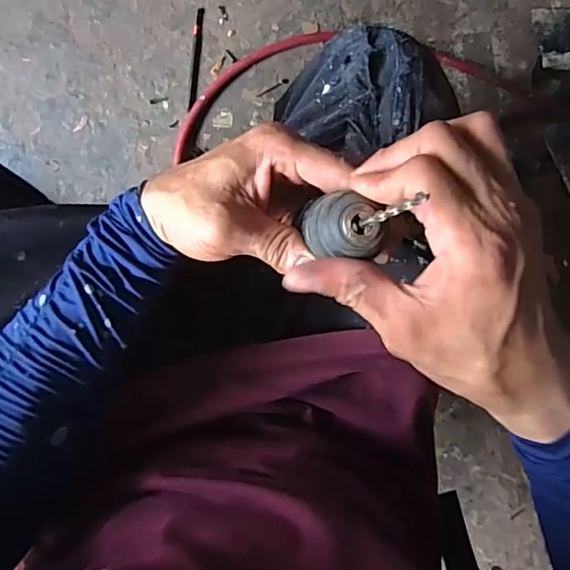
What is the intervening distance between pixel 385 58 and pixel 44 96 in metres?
0.50

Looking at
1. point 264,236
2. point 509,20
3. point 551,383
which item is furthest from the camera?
point 509,20

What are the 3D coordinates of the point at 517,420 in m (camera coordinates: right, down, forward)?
(0.111, 0.060, 0.256)

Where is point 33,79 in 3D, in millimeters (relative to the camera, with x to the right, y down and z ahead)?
(-341, -284, 687)

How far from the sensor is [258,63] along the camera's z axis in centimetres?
67.5

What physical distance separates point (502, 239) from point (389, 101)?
0.786ft

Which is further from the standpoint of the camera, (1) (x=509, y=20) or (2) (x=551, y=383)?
(1) (x=509, y=20)

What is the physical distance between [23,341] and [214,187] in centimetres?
14.2

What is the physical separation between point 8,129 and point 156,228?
0.52 metres

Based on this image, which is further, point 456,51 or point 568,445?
point 456,51

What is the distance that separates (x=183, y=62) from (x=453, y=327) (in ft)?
1.94

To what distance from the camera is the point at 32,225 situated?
0.34m

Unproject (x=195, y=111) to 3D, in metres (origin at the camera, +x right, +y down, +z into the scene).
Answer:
(-0.121, -0.240, 0.685)

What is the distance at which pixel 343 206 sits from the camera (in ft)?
0.82

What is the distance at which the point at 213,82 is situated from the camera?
678 mm

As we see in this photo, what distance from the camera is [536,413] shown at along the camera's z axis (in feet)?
0.83

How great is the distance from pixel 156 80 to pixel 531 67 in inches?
20.73

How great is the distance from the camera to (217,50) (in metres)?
0.68

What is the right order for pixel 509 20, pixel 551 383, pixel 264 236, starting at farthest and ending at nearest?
1. pixel 509 20
2. pixel 264 236
3. pixel 551 383

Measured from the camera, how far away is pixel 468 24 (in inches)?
26.28

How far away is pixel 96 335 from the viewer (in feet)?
1.07

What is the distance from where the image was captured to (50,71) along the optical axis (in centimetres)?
68.6

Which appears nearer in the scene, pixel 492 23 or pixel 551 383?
pixel 551 383
